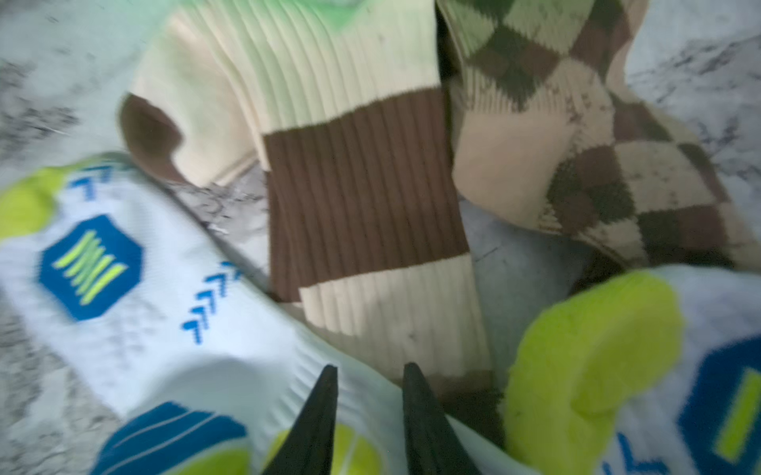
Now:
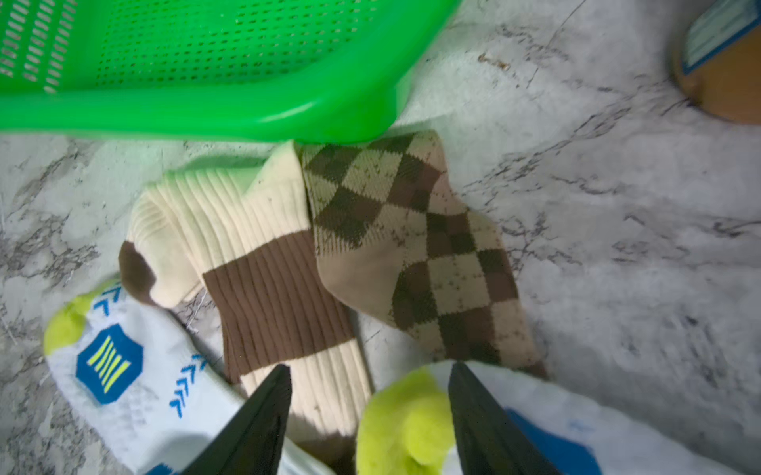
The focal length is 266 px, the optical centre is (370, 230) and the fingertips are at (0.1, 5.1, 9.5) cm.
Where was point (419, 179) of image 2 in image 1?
[613, 34]
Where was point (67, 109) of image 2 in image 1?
out of view
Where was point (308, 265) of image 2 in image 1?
[422, 143]
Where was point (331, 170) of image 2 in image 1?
[487, 2]
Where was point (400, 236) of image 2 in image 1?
[577, 108]
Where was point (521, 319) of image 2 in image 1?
[750, 228]
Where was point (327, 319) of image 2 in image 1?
[436, 222]
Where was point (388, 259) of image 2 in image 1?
[554, 137]
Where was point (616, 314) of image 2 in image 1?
out of view
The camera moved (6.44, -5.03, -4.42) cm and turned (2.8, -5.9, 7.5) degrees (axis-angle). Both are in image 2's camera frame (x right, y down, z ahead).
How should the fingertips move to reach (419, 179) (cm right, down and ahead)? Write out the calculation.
Same point in image 1: (613, 34)
Lens distortion: small
Corrected for the turn = (613, 34) rotated by (-2.8, 5.9, -7.5) degrees = (627, 2)
Disparity in x = 627 - 419 = 208 px
Pixels from centre = 627 - 370 = 257 px
Depth = (focal length * move right - pixels from centre * move ahead) / disparity = (266 * 6.44 - 257 * (-4.42)) / 208 = (1713.04 - (-1135.94)) / 208 = 2848.98 / 208 = 13.7 cm
Right of the camera: about 2.5 cm
Down from the camera: about -2.4 cm
Offset = (right, down, depth) - fingertips = (2.5, -2.4, 13.7) - (0.1, 5.1, 9.5) = (2.4, -7.5, 4.2) cm
Between the fingers? no
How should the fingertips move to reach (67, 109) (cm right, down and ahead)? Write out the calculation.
Same point in image 1: out of view, so can't triangulate
Estimated depth: about 14.5 cm
Right of the camera: about -16.6 cm
Down from the camera: about -6.2 cm
Offset = (right, down, depth) - fingertips = (-16.6, -6.2, 14.5) - (0.1, 5.1, 9.5) = (-16.7, -11.3, 5.0) cm
Between the fingers? no
